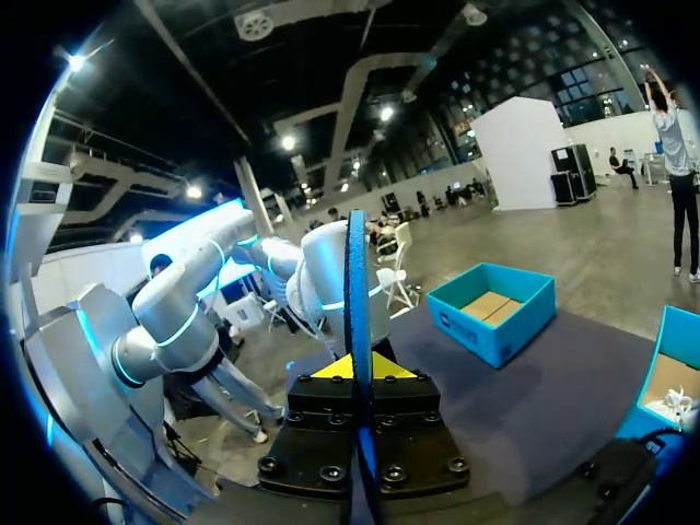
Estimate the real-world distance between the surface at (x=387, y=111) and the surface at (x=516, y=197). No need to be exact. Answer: 439 cm
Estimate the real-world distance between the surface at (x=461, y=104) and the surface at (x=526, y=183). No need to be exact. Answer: 307 cm
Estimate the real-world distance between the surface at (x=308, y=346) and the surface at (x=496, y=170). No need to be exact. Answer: 610 cm
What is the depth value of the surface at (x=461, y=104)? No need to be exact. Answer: 512 cm
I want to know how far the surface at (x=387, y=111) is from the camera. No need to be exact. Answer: 562 cm
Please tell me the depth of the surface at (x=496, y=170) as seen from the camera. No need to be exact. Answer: 512 cm
